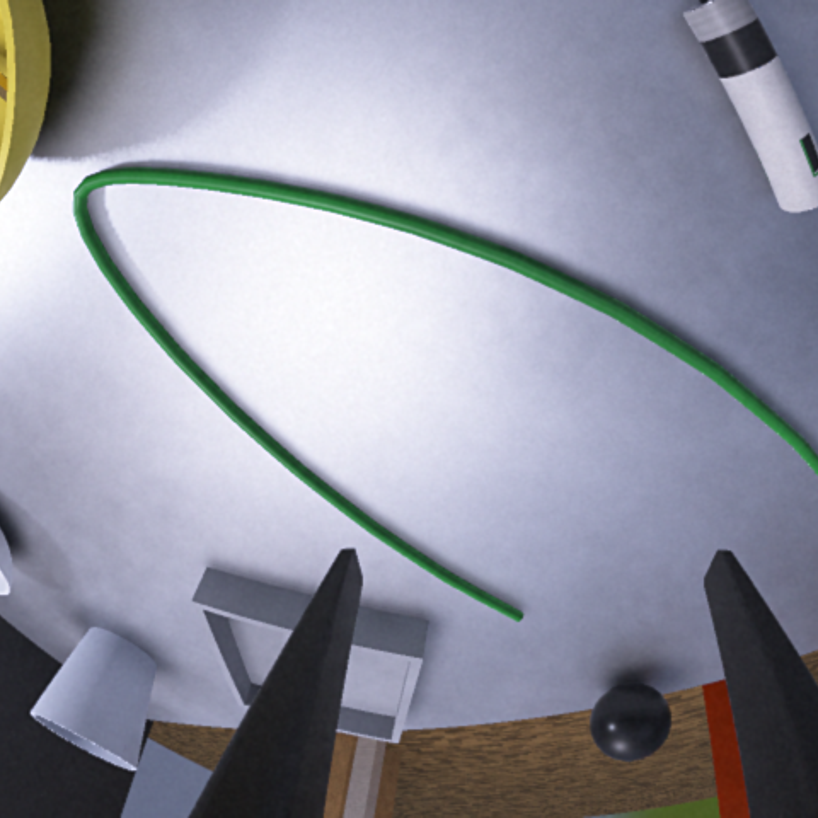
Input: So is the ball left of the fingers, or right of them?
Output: right
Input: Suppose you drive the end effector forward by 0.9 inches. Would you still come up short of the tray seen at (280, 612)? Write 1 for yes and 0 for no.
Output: 1
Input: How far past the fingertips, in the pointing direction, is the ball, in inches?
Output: 1.1 inches
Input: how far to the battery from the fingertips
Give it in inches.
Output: 4.2 inches
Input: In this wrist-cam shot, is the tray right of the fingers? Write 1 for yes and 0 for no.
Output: 0
